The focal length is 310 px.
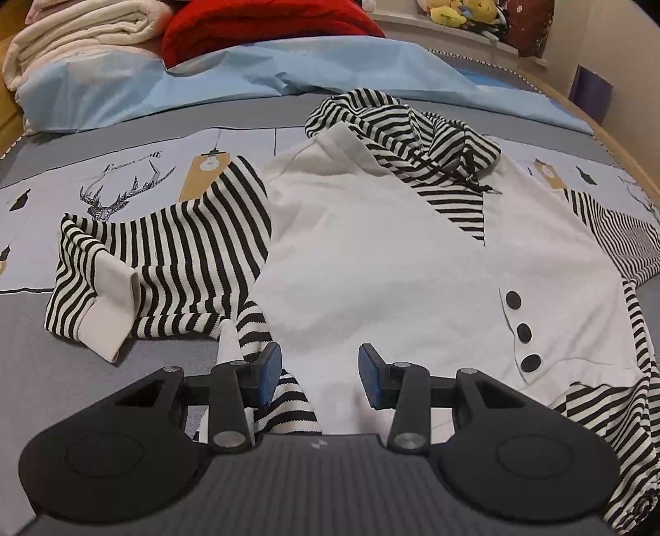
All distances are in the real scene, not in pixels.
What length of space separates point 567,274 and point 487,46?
1302 millimetres

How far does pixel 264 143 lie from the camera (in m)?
0.47

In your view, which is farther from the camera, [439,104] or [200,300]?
[439,104]

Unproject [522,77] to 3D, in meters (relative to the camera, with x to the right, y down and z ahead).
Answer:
(0.901, -0.911, 0.948)

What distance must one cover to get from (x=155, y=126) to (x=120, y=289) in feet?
1.44

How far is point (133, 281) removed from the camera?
27.0 cm

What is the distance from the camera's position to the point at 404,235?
33.5cm

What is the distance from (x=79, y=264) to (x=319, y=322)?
11.29 inches

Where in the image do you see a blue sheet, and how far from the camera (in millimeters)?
[206,86], 602 millimeters

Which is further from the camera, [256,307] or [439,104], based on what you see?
[439,104]

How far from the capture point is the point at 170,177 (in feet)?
1.36

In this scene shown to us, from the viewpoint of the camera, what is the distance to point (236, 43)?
0.58m

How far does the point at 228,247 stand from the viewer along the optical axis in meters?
0.32

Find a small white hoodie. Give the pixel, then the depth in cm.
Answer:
[371,256], 31.5 cm

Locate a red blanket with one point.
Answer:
[256, 24]

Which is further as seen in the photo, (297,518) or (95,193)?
(95,193)

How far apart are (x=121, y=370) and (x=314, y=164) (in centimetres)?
32.9

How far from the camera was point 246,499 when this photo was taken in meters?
0.04

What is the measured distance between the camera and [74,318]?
26.4 centimetres

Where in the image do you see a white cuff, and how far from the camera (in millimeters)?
[109, 313], 272 millimeters

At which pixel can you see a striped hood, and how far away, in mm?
(412, 132), 419 mm

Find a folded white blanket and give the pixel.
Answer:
[83,37]

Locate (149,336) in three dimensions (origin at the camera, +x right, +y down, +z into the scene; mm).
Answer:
(-168, 55, 268)
